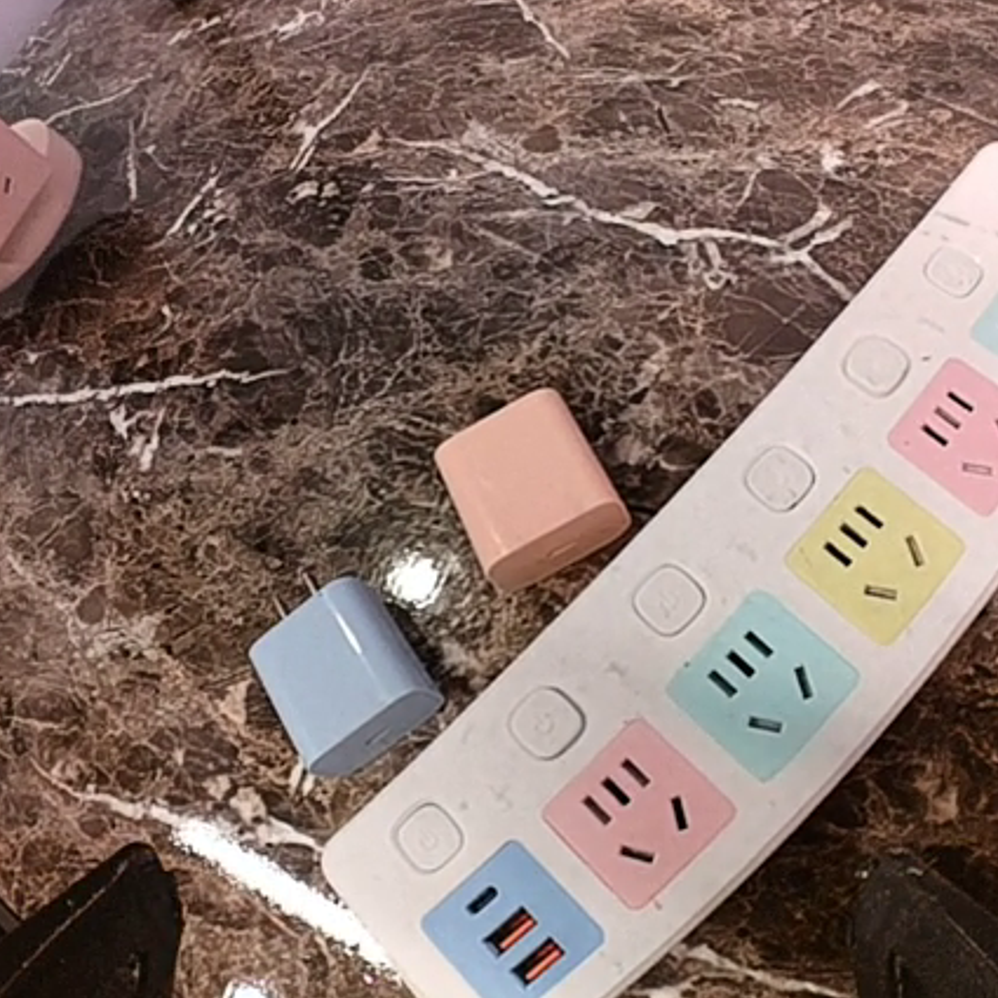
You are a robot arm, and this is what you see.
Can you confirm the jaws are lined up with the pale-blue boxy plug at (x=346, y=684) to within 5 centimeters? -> no
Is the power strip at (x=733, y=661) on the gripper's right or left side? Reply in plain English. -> Confirmed: right.
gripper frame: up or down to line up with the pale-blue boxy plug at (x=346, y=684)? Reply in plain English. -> You'd move down.
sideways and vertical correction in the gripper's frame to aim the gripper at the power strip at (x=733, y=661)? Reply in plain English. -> It's 5.0 centimeters right and 2.6 centimeters down in the gripper's frame.
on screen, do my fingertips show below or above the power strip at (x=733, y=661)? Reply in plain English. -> In the picture, the fingertips are below the power strip at (x=733, y=661).
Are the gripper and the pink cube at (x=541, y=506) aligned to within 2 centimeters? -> yes
